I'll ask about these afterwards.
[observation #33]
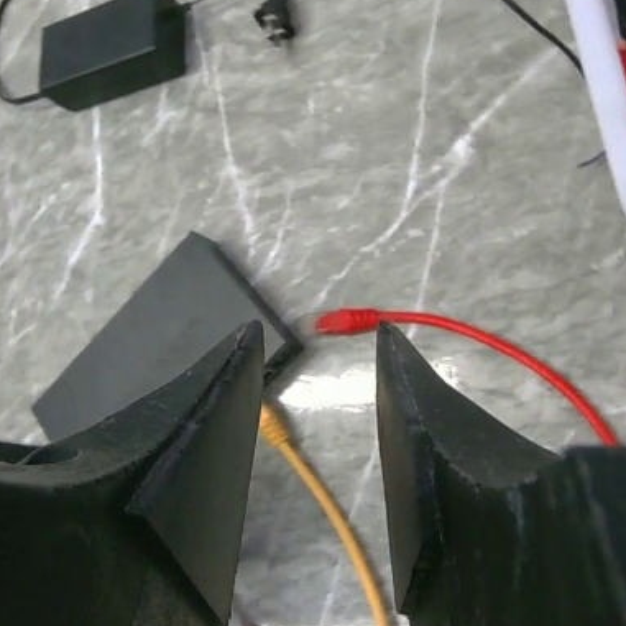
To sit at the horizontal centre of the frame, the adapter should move right.
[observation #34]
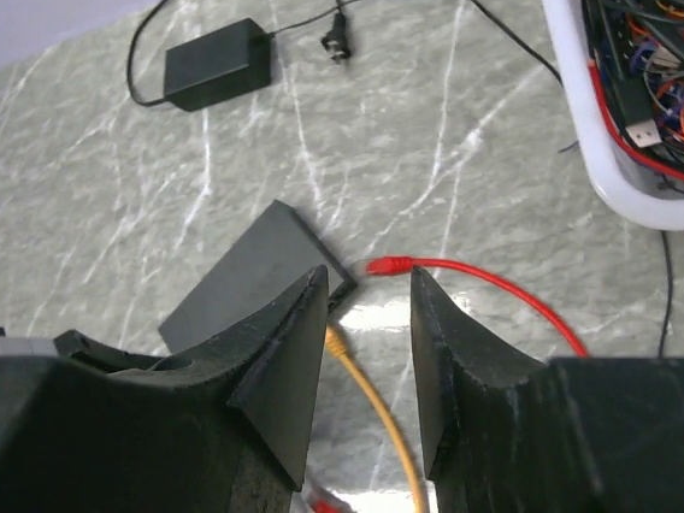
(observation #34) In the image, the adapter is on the left.
